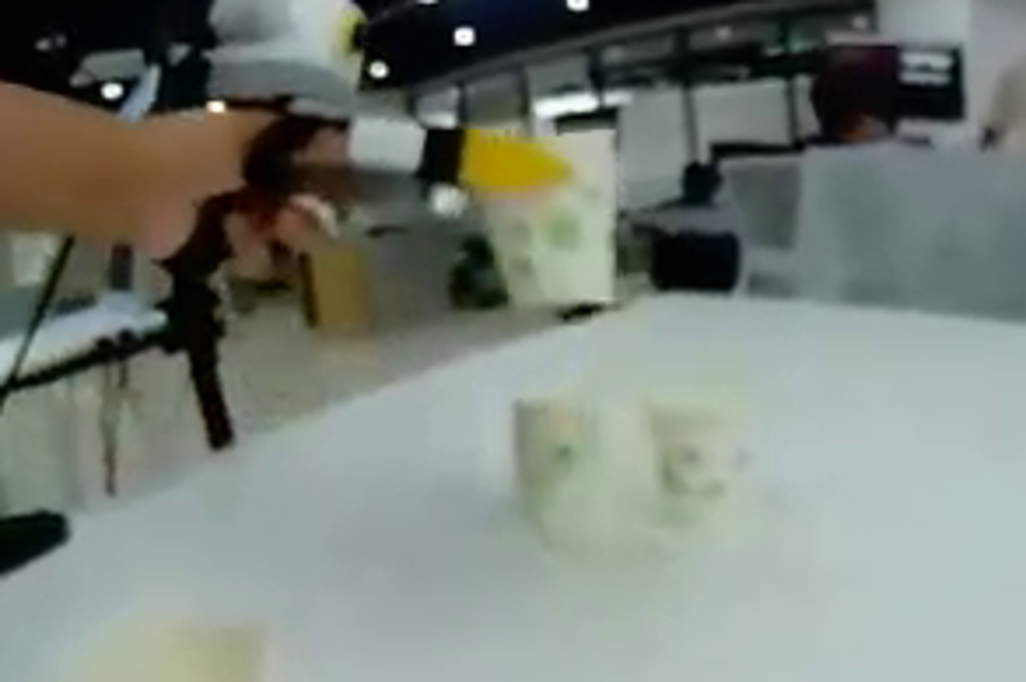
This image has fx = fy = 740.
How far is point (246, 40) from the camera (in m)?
0.294
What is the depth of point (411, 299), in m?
5.613
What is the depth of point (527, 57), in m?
5.577
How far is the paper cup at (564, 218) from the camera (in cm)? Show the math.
Actual span ≈ 6.2 cm
Edge pixels: (484, 218), (614, 218)
Apparent span = 614 - 484 = 130 px
Distance from the camera = focal length · actual span / apparent span = 740 · 6.2 / 130 = 35.3 cm
